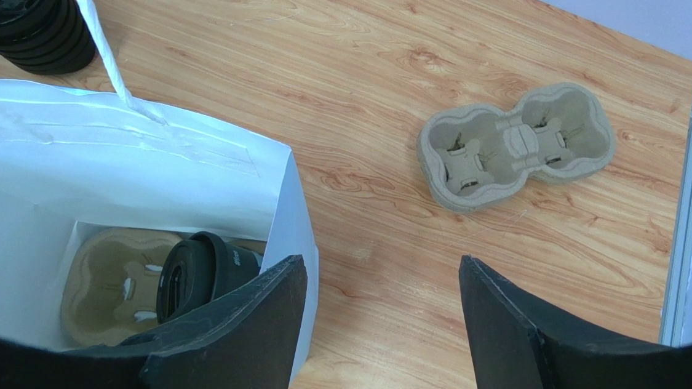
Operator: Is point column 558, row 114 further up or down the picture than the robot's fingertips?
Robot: up
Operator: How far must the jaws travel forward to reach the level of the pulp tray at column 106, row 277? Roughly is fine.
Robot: about 11cm
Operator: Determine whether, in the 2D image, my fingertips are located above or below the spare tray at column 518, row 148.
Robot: below
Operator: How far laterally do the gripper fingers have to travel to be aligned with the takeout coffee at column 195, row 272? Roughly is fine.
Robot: 14cm left
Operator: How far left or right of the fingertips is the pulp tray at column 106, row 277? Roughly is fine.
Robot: 26cm left
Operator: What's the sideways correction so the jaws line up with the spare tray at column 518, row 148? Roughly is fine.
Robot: 14cm right
